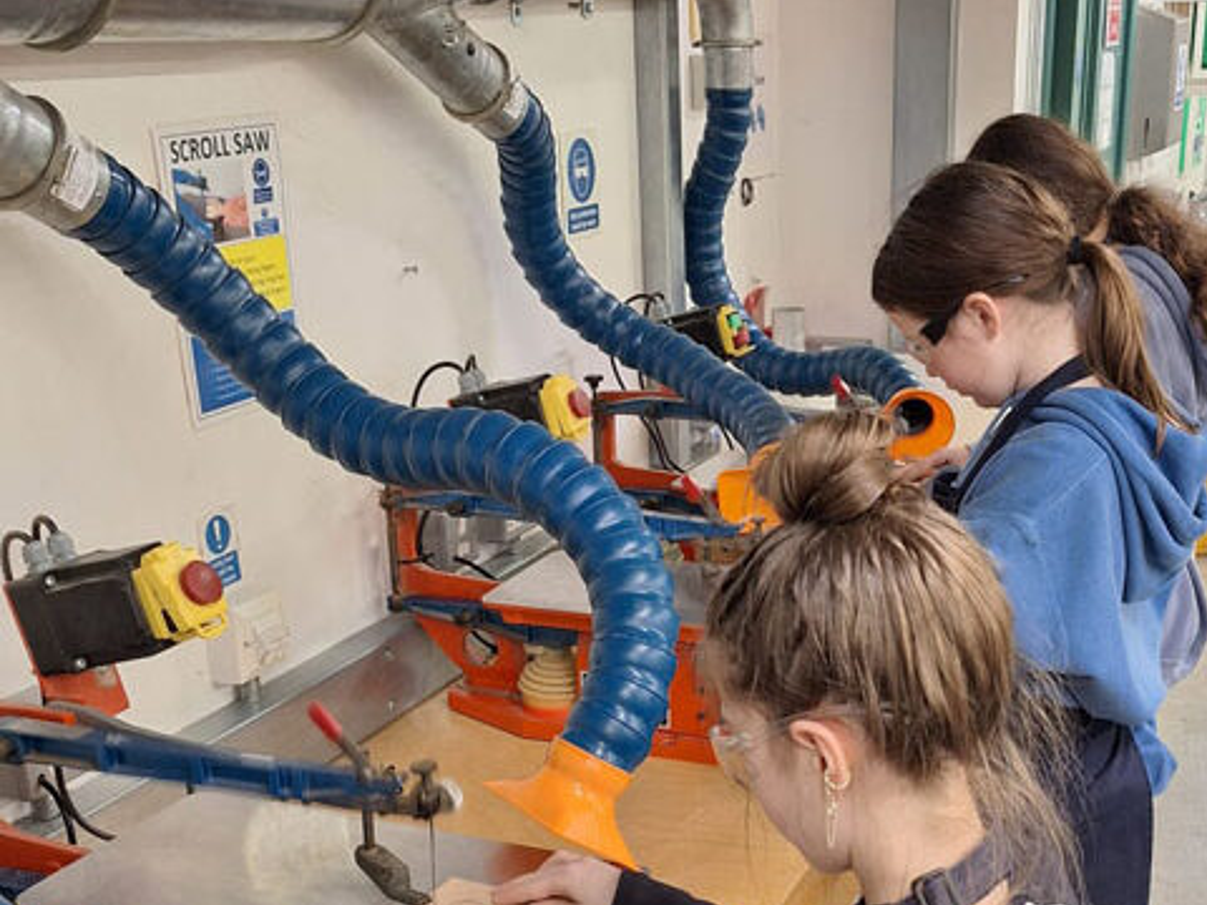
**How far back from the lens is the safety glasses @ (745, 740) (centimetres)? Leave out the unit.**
174.7

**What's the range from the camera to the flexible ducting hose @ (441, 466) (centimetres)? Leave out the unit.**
235.9

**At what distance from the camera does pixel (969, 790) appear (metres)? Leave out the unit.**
1.746

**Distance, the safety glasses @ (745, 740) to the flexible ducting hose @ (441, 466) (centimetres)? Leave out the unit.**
72.3

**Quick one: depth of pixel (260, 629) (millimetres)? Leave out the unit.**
2692

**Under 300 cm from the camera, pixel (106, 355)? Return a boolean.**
true

